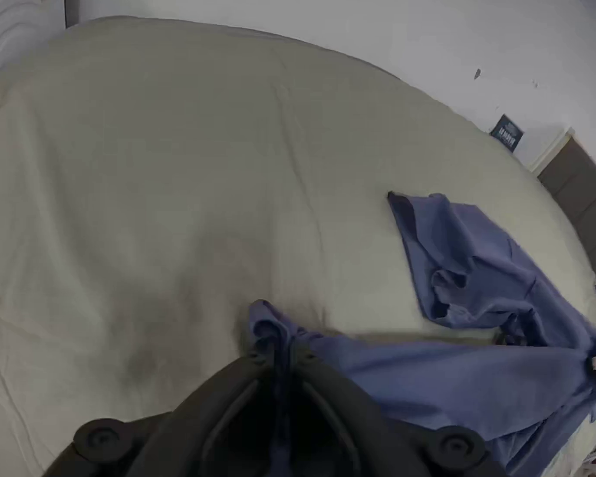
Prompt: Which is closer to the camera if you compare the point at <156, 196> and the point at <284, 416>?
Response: the point at <284, 416>

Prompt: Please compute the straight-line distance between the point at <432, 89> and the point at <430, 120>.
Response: 41.9 cm

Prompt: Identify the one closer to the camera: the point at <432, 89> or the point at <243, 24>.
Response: the point at <243, 24>

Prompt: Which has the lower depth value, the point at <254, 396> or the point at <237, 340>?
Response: the point at <254, 396>

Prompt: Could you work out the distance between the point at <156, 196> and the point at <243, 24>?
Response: 84.0 cm

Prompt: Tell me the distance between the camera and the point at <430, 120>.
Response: 48.1 cm

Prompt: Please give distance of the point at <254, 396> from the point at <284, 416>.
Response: 2.4 cm

